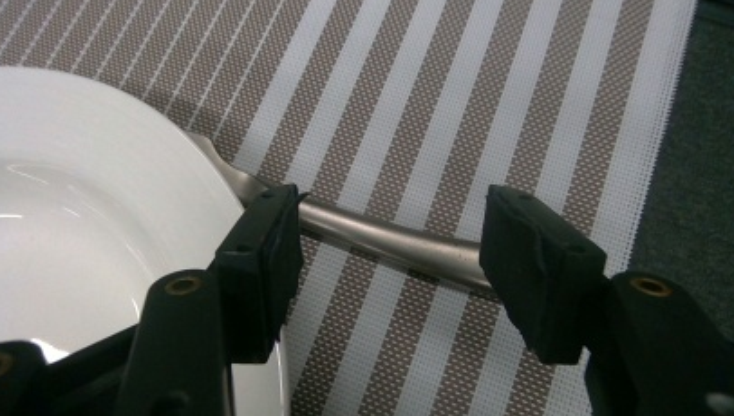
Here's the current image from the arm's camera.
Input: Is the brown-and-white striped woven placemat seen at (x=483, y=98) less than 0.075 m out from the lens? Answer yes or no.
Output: No
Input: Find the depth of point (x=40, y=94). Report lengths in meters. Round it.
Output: 0.12
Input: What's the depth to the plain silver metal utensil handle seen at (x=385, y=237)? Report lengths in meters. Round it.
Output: 0.14
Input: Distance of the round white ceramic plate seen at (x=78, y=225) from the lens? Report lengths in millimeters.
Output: 135
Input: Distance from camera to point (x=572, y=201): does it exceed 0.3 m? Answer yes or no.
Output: No
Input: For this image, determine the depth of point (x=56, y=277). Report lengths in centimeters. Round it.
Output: 14
